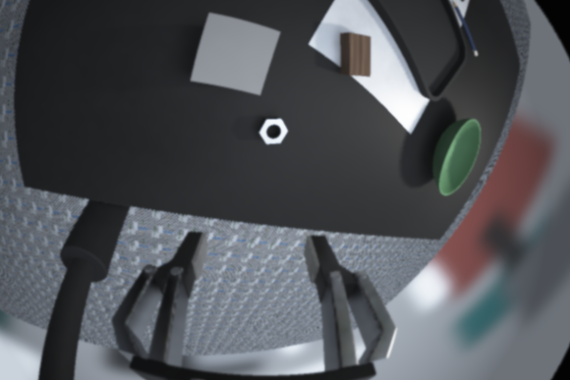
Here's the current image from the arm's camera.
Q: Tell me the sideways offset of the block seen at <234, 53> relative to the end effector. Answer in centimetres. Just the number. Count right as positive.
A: -1.6
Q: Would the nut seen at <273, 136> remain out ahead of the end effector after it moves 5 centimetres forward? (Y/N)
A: Y
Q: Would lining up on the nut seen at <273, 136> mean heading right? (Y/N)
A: Y
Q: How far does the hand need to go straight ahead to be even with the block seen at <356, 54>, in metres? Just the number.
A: 0.117
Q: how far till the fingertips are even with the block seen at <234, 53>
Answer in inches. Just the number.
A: 2.2
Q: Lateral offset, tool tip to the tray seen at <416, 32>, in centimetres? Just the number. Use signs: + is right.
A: 21.1
